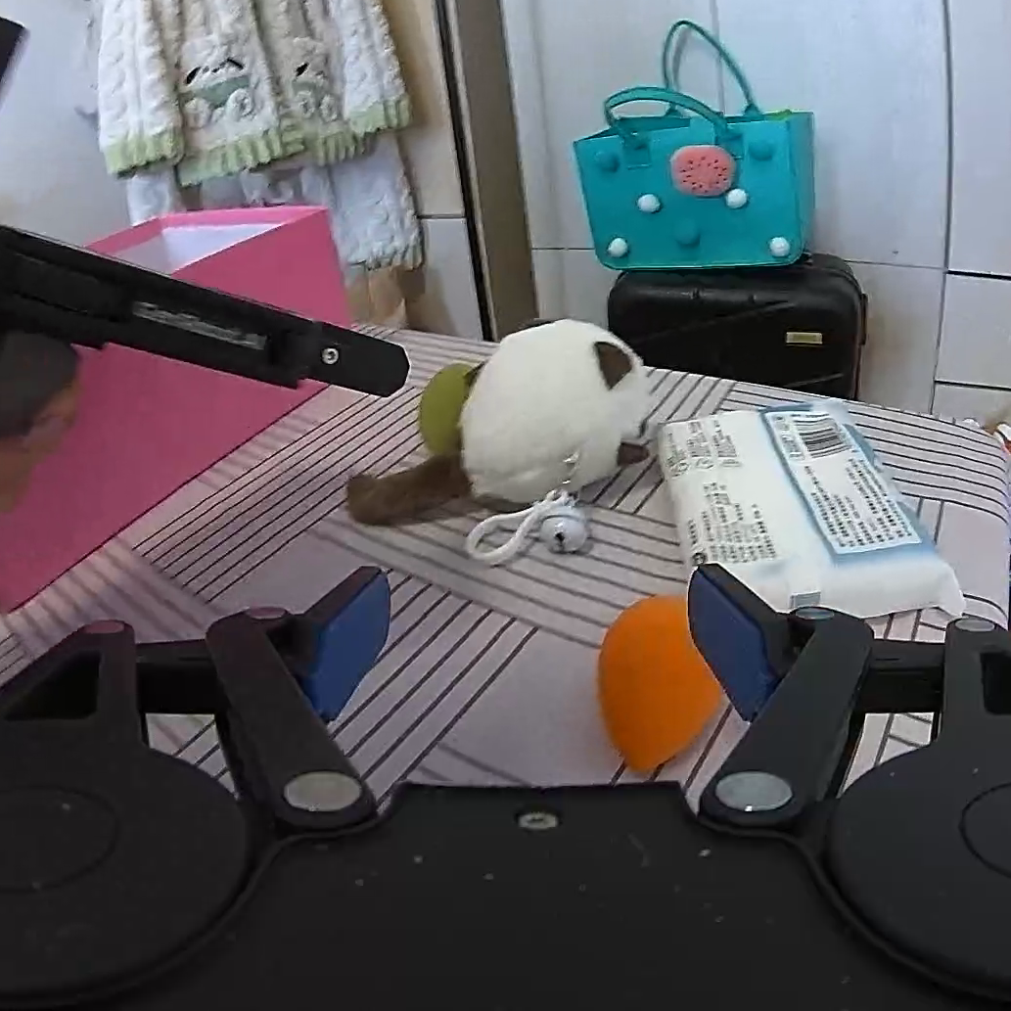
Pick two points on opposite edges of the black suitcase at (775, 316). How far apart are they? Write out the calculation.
Real span ≈ 35.5 cm
Opposite edges: (610, 290), (866, 331)
Apparent span = √((866 - 610)² + (331 - 290)²) = 259 px
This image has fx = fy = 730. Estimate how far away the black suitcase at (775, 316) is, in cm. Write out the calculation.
Distance = focal length · real span / apparent span = 730 · 35.5 / 259 = 100.1 cm
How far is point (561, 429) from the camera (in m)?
0.29
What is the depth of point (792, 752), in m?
0.06
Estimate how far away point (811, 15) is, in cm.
89.5
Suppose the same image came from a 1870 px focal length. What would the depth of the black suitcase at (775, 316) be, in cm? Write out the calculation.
Distance = focal length · real span / apparent span = 1870 · 35.5 / 259 = 256.3 cm
